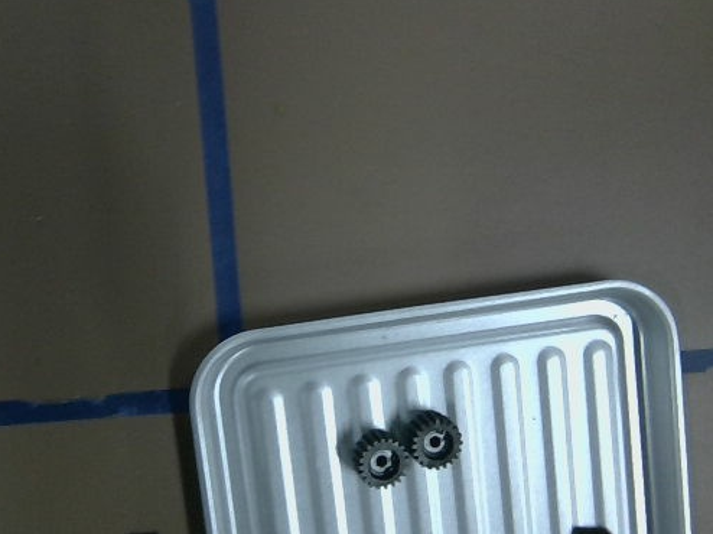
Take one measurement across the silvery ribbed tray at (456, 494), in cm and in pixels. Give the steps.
Physical size ~ 20.2 cm
Edge pixels: (207, 528), (688, 463)
Size in pixels = sqrt((688 - 207)**2 + (528 - 463)**2) = 485 px
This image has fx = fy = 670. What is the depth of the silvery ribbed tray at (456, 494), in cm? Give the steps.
Depth = focal length * physical size / size in pixels = 670 * 20.2 / 485 = 27.9 cm
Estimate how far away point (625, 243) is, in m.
0.284
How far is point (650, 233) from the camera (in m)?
0.285
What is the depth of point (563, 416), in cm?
28.5
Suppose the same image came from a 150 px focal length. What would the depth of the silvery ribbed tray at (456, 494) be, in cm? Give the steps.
Depth = focal length * physical size / size in pixels = 150 * 20.2 / 485 = 6.2 cm
